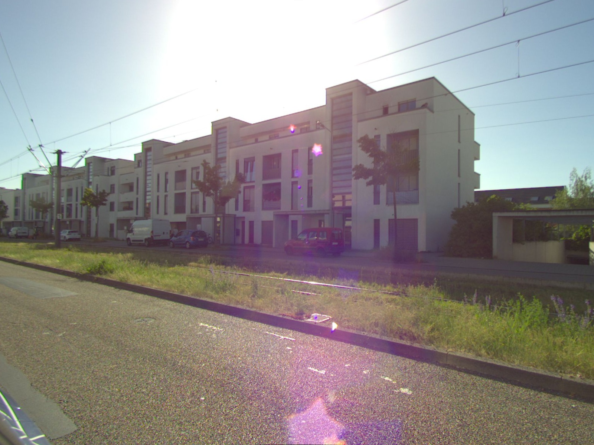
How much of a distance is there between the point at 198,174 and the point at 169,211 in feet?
22.2

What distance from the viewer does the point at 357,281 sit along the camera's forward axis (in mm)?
11033

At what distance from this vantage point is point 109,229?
60.5m

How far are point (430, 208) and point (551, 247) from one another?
494 inches

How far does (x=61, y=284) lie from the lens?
9.70m

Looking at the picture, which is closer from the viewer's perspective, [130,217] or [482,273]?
[482,273]

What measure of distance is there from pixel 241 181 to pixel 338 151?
870 cm

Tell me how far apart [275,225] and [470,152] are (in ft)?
62.6

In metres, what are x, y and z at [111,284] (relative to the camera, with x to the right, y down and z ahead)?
(-4.66, 1.52, 9.36)

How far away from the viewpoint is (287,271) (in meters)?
13.3

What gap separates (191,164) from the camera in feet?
143

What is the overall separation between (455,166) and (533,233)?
7.79 metres

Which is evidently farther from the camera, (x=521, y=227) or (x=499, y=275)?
(x=521, y=227)

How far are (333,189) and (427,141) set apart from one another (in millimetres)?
8545

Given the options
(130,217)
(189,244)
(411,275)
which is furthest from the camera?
(130,217)

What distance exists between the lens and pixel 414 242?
25919 millimetres

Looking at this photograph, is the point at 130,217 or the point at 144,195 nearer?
the point at 144,195

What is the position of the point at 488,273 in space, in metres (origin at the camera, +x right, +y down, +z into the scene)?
(7.11, 1.84, 13.66)

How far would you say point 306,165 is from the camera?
3231cm

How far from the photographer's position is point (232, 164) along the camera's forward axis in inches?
1524

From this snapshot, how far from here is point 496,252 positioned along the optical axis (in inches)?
791

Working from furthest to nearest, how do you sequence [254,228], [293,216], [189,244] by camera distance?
[254,228]
[293,216]
[189,244]

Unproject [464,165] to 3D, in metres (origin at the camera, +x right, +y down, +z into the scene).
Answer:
(14.58, -4.88, 32.12)
